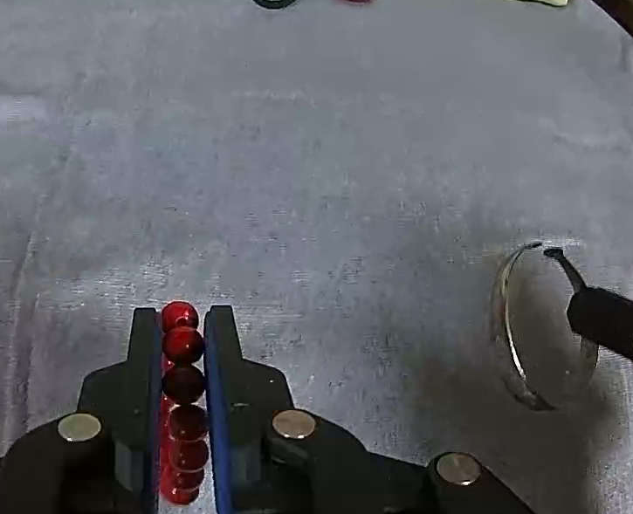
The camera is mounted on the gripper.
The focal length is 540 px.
1. Tell me whether the point at (445, 61) is closer to the camera than the point at (277, 250).
no
2. Is the point at (489, 101) more than 70 cm from where the picture was taken?
no
3. Roughly how far is the point at (273, 235) from the point at (277, 250) in the actual scene, in centimetres? Just the number.
0.8
4. What's the depth to the point at (47, 196), in centimetres? Just the number.
22.1
5. Along the viewing direction, how far away is the point at (273, 235), in centimetres? Just the number.
24.3
6. Order the point at (141, 72) and the point at (154, 351) by distance to the camera: which is closest?
point at (154, 351)
